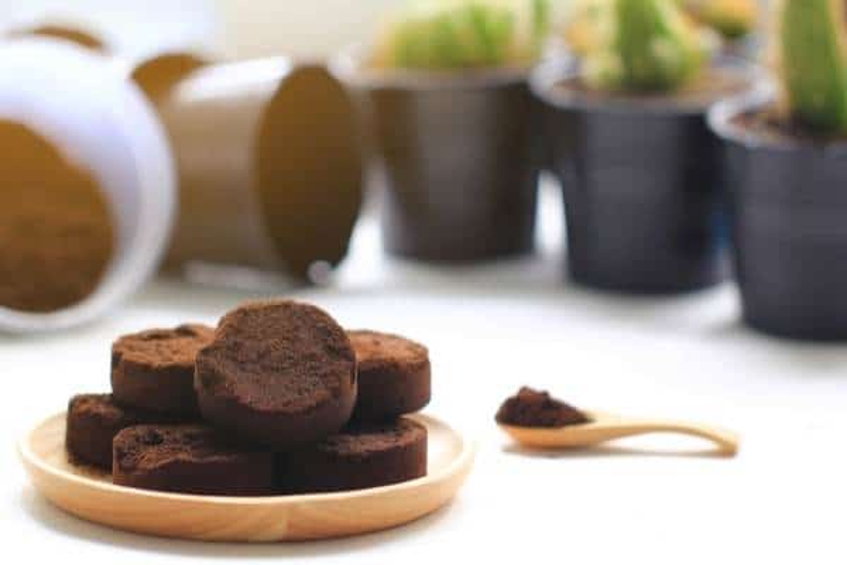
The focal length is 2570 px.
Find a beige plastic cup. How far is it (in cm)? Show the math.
Pixel: (263, 165)
Edges: (237, 64), (294, 278)
Apparent size = sqrt((294 - 237)**2 + (278 - 64)**2) = 221 px
True size ~ 10.5 cm
Distance = focal length * true size / apparent size = 2570 * 10.5 / 221 = 122.1 cm
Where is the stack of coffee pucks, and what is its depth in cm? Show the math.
Pixel: (259, 406)
Edges: (69, 417), (428, 397)
Apparent size = sqrt((428 - 69)**2 + (417 - 397)**2) = 360 px
True size ~ 12.0 cm
Distance = focal length * true size / apparent size = 2570 * 12.0 / 360 = 85.7 cm
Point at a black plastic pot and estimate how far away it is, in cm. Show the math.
Pixel: (634, 188)
Edges: (566, 64), (691, 290)
Apparent size = sqrt((691 - 566)**2 + (290 - 64)**2) = 258 px
True size ~ 12.1 cm
Distance = focal length * true size / apparent size = 2570 * 12.1 / 258 = 120.5 cm
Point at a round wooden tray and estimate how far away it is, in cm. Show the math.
Pixel: (243, 512)
Edges: (35, 486), (451, 495)
Apparent size = sqrt((451 - 35)**2 + (495 - 486)**2) = 416 px
True size ~ 13.7 cm
Distance = focal length * true size / apparent size = 2570 * 13.7 / 416 = 84.6 cm
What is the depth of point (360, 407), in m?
0.88
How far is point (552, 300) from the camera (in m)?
1.21
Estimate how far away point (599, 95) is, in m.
1.22
